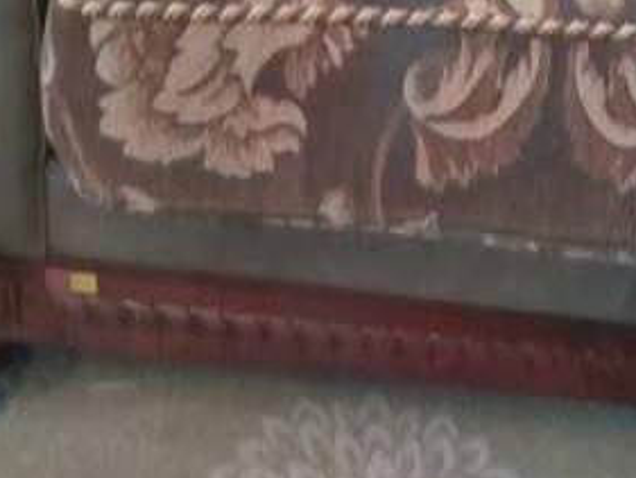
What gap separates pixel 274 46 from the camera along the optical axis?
0.68 m

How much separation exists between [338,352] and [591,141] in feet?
1.11

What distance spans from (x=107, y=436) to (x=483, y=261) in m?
0.48

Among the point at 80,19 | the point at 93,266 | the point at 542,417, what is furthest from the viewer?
the point at 542,417

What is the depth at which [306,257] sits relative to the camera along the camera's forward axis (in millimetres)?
849

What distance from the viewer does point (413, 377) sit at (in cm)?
89.7

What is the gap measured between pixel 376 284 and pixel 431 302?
69 millimetres

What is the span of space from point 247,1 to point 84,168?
0.20 metres

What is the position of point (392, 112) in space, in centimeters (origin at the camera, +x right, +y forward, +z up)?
(7.0, 70.1, 8.7)

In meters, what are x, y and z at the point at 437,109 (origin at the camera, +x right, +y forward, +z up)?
(0.112, 0.702, 0.089)

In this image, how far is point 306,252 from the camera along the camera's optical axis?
0.84 m

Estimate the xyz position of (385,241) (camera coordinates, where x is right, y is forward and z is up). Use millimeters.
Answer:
(77, 841, -3)

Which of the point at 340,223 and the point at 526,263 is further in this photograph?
the point at 526,263

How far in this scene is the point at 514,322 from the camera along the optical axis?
887mm

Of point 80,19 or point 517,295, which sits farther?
point 517,295

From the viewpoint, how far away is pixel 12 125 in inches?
30.16

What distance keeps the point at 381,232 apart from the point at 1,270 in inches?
16.91

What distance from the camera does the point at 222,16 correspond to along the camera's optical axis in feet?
2.21

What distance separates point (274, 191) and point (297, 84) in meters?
0.08

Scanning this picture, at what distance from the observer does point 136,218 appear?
2.698ft

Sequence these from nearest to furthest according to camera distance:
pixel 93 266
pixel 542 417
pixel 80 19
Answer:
pixel 80 19, pixel 93 266, pixel 542 417

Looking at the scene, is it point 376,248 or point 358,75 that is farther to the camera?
point 376,248

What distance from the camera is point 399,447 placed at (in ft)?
3.06
